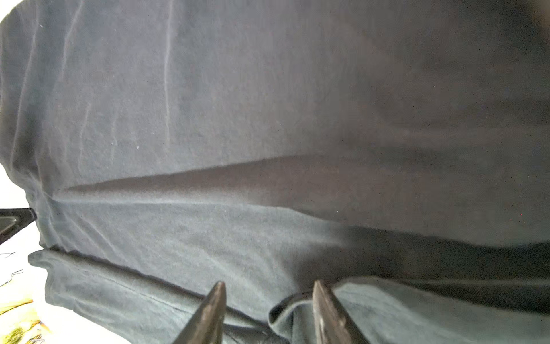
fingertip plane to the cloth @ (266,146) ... 0.063 meters.
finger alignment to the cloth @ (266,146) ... 0.001 meters left, 0.049 meters up.
